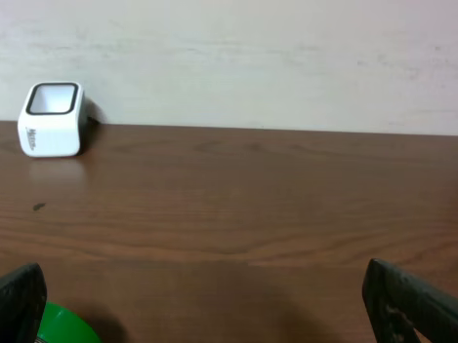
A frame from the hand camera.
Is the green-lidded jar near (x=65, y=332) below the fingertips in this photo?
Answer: yes
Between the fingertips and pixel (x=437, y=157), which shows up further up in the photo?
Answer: pixel (x=437, y=157)
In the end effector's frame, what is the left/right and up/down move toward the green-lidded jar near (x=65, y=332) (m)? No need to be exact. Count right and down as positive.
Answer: (-0.08, 0.10)
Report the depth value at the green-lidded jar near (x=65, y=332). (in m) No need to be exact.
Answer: 0.19
